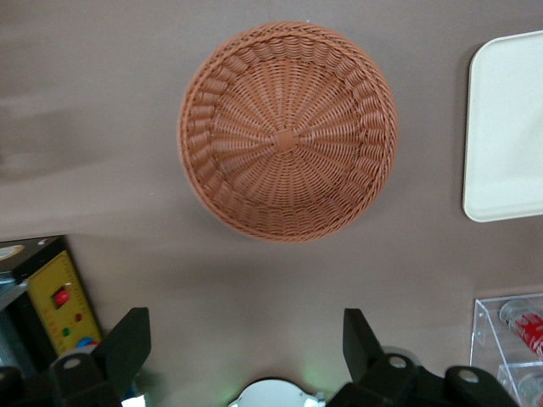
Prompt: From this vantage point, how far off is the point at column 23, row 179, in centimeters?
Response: 52.5 centimeters

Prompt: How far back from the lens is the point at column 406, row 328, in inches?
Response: 24.1 inches

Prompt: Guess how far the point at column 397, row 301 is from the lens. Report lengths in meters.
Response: 0.591 meters

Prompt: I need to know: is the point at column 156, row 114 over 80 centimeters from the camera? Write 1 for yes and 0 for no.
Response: 0

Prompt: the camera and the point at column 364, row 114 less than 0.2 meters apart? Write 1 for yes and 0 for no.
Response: 0

